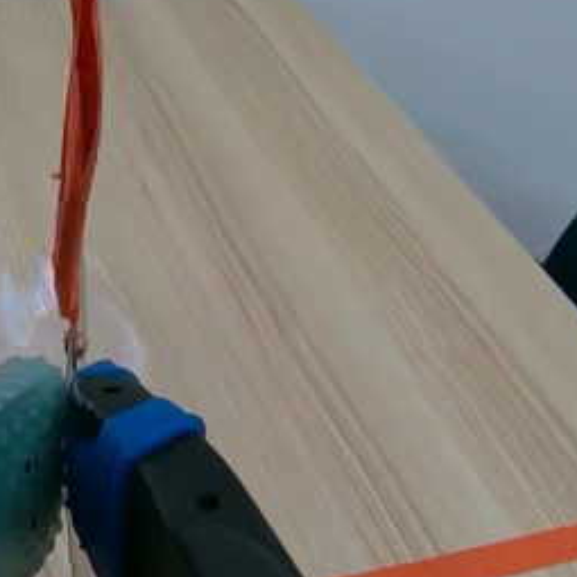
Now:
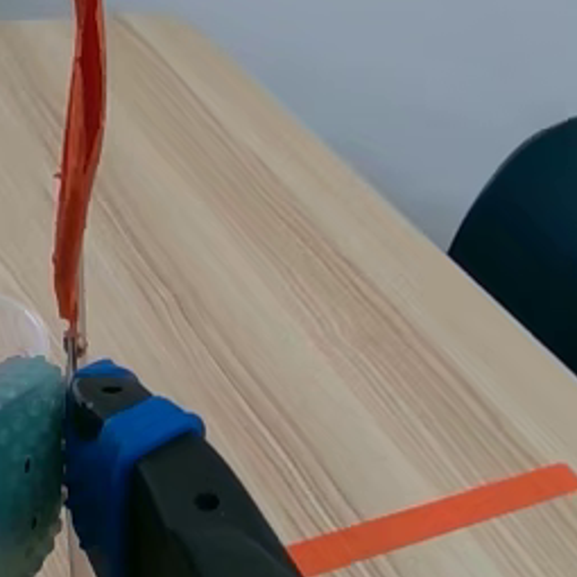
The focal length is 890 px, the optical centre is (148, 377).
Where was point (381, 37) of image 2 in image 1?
[492, 22]
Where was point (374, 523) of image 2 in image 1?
[452, 556]
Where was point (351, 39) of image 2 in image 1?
[461, 22]
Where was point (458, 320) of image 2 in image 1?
[553, 344]
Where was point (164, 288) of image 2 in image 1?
[255, 292]
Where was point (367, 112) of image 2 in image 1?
[470, 98]
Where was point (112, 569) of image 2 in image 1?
on the gripper
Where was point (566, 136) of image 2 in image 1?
out of view
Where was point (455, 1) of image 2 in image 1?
out of view
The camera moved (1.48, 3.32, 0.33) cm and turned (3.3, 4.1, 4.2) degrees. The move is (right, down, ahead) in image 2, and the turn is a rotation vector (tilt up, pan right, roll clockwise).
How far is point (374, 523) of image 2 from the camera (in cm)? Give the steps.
Match in image 1: (452, 556)
Lens distortion: small
With the camera's turn undone = (452, 556) rotated by (-3.3, -4.1, -4.2) degrees = (400, 585)
Shift in y = 585 − 523 = 62 px
Pixels from centre = 585 − 377 = 208 px
Depth = (focal length × move down − pixels from centre × move ahead) / shift = (890 × 3.32 − 208 × 0.33) / 62 = (2954.8 − 68.64) / 62 = 2886.16 / 62 = 46.6 cm
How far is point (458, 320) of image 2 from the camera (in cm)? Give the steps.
Match in image 1: (553, 344)
Lens distortion: small
With the camera's turn undone = (553, 344) rotated by (-3.3, -4.1, -4.2) degrees = (476, 369)
Shift in y = 369 − 320 = 49 px
Pixels from centre = 369 − 377 = -8 px
Depth = (focal length × move down − pixels from centre × move ahead) / shift = (890 × 3.32 − (-8) × 0.33) / 49 = (2954.8 − (-2.64)) / 49 = 2957.44 / 49 = 60.4 cm
